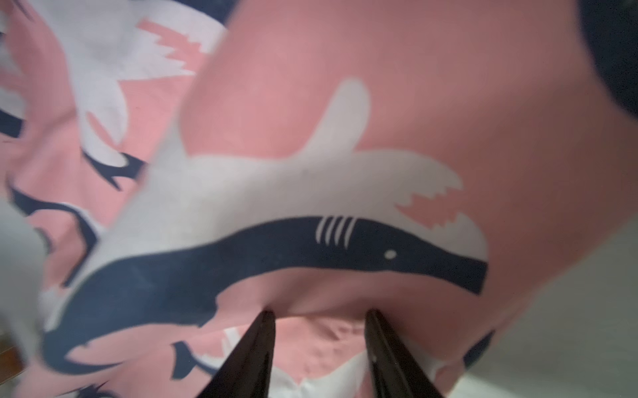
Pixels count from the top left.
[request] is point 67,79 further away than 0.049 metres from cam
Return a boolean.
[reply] true
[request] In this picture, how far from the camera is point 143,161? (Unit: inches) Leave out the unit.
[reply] 4.4
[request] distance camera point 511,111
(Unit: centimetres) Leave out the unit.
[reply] 7.6
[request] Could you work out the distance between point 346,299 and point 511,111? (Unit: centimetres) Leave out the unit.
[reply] 9.1
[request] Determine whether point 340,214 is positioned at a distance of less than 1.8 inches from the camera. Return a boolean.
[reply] false
